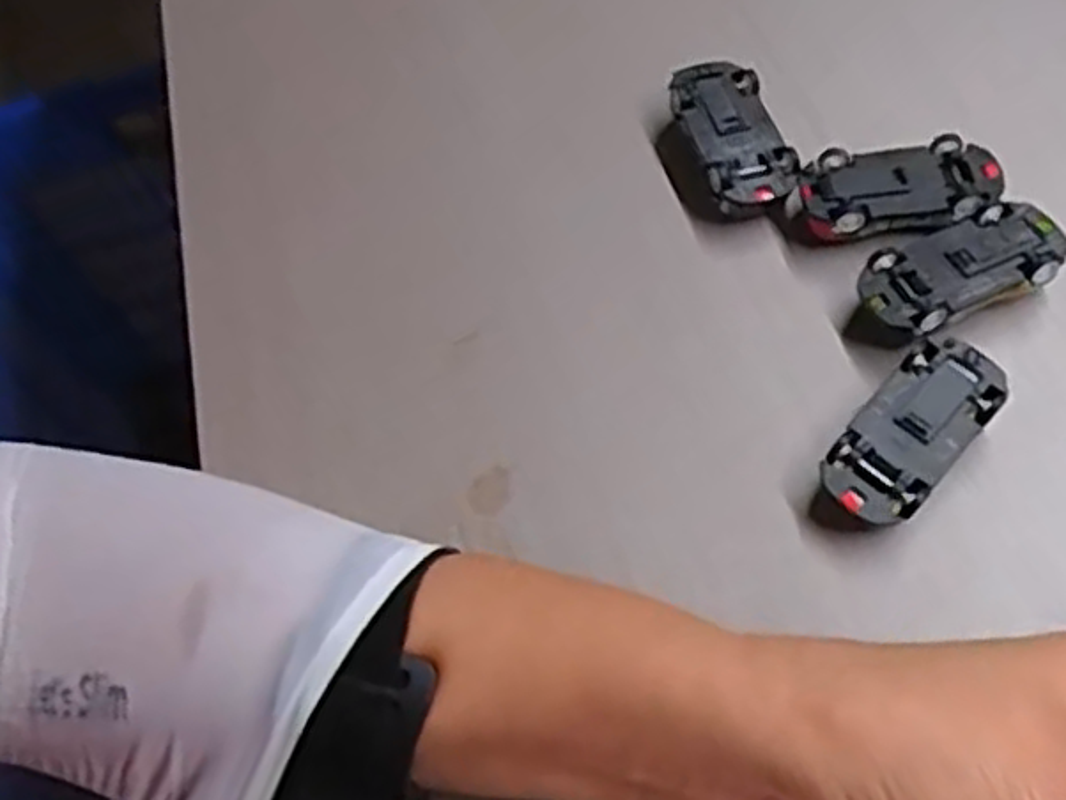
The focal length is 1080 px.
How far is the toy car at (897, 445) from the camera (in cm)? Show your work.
Endpoints: (977, 348), (830, 527)
Real size: about 7.0 cm
Size in the image = sqrt((977 - 830)^2 + (527 - 348)^2) = 232 px
Depth = focal length * real size / size in the image = 1080 * 7.0 / 232 = 32.6 cm
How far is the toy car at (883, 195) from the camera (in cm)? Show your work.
Endpoints: (788, 201), (1004, 175)
Real size: about 7.5 cm
Size in the image = sqrt((1004 - 788)^2 + (201 - 175)^2) = 218 px
Depth = focal length * real size / size in the image = 1080 * 7.5 / 218 = 37.2 cm
